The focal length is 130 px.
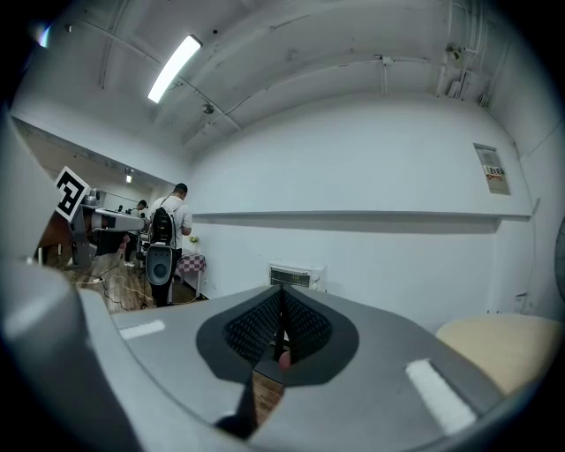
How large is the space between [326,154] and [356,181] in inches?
16.82

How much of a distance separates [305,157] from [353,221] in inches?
32.21

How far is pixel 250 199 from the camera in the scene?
159.8cm

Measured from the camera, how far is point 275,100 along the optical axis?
1511 mm

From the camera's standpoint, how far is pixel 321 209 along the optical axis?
1149mm

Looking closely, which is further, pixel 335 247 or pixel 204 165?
pixel 204 165

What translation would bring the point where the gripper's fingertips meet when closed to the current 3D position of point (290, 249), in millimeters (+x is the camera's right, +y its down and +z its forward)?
(89, 238, 1285)

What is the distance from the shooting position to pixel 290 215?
4.787 ft

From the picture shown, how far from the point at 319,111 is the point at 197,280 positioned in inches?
126.11

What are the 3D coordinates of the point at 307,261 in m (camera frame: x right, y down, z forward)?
(0.250, 0.393, 1.275)

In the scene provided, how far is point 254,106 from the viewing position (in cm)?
163.7

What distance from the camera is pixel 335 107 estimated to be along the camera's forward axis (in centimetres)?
127.9

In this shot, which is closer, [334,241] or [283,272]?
[283,272]

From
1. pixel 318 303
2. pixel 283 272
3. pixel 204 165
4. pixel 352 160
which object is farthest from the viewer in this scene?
pixel 204 165

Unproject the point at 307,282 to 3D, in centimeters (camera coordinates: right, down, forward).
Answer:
(17.7, 42.0, 87.8)

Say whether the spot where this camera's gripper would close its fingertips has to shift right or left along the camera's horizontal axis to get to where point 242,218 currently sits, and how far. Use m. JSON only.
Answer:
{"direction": "left", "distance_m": 0.548}

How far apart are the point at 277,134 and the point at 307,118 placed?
445 mm

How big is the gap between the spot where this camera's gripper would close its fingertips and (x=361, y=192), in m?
1.161

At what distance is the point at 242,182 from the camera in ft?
5.705

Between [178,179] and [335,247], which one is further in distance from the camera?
[178,179]

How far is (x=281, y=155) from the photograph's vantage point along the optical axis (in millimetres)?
1502

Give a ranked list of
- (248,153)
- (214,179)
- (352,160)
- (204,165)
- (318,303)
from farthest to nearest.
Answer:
(204,165), (214,179), (248,153), (352,160), (318,303)

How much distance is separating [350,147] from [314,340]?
1.458 meters

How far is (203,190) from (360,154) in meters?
2.518

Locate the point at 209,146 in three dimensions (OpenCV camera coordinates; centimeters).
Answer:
(-165.2, -170.8, 259.7)

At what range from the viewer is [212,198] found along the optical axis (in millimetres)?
2045

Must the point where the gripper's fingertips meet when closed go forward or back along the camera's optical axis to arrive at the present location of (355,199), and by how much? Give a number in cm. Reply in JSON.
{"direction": "forward", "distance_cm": 91.8}
